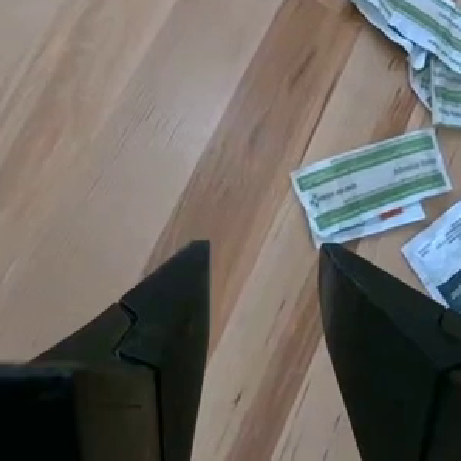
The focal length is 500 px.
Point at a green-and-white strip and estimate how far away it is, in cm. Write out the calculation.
Pixel: (381, 177)
Opposite edges: (360, 149), (384, 213)
Size in the image = √((384 − 360)² + (213 − 149)²) = 68 px
True size ≈ 3.4 cm
Depth = focal length × true size ÷ size in the image = 500 × 3.4 ÷ 68 = 25.0 cm
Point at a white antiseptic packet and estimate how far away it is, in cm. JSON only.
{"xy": [460, 254], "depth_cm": 25.4}
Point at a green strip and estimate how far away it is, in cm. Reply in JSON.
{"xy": [398, 150], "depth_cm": 25.2}
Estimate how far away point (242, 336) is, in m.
0.221
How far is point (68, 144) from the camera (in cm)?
21.2
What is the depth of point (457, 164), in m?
0.266
